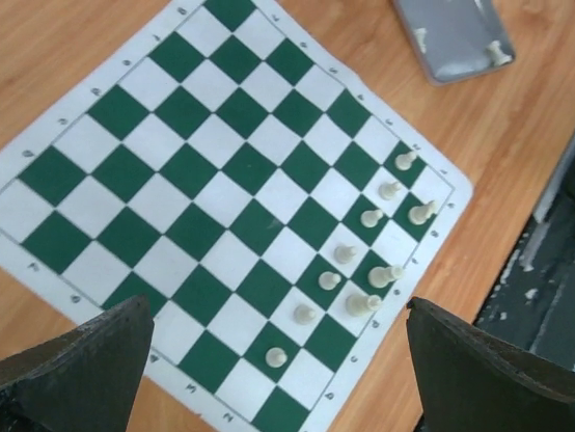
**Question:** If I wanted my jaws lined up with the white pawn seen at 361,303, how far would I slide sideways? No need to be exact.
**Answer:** right: 7 centimetres

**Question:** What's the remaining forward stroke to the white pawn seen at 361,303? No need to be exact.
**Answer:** around 13 centimetres

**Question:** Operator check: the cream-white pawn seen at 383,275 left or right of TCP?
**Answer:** right

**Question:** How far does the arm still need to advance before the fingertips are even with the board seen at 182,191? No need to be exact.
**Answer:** around 19 centimetres

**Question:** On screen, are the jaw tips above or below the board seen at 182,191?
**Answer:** below

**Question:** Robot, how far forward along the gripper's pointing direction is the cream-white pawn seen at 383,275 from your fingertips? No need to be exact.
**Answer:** around 16 centimetres

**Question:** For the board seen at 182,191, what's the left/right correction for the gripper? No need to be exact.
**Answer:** left: 8 centimetres

